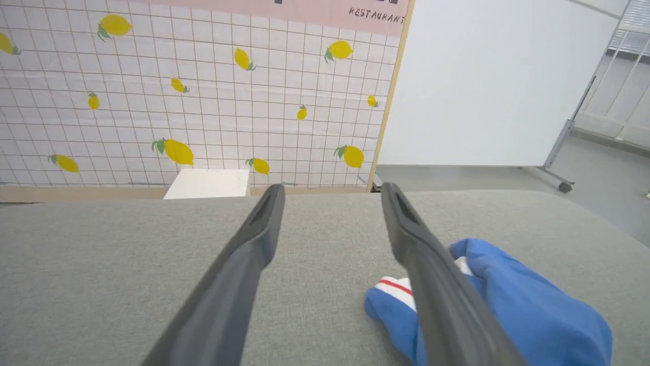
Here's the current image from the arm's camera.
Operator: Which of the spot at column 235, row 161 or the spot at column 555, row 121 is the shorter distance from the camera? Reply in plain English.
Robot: The spot at column 235, row 161.
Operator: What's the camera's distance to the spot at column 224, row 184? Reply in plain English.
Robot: About 77.8 cm from the camera.
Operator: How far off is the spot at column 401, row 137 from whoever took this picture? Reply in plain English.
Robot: Estimated at 113.3 cm.
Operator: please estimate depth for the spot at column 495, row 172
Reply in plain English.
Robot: About 140.2 cm.
